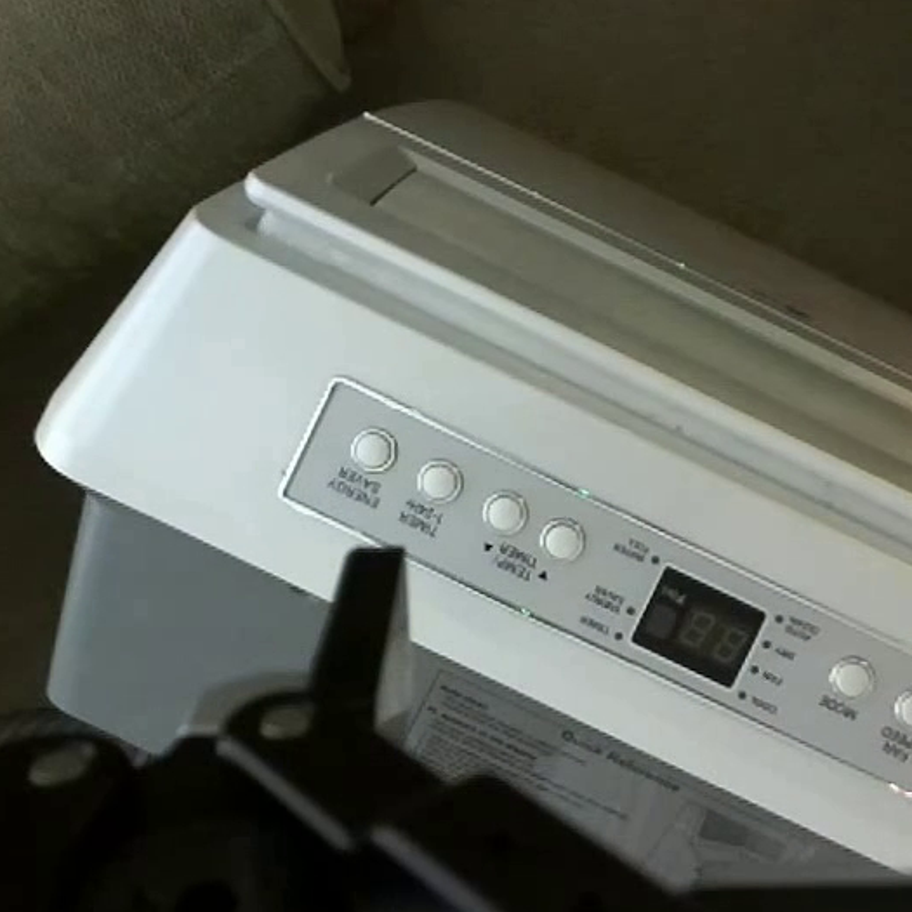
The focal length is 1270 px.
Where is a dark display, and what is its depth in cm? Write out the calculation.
Pixel: (697, 624)
Endpoints: (649, 604), (749, 651)
Size in pixels = sqrt((749 - 649)**2 + (651 - 604)**2) = 110 px
Real size ~ 4.0 cm
Depth = focal length * real size / size in pixels = 1270 * 4.0 / 110 = 46.2 cm
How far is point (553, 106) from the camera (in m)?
1.235
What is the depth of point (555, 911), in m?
0.084
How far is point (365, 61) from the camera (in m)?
1.236
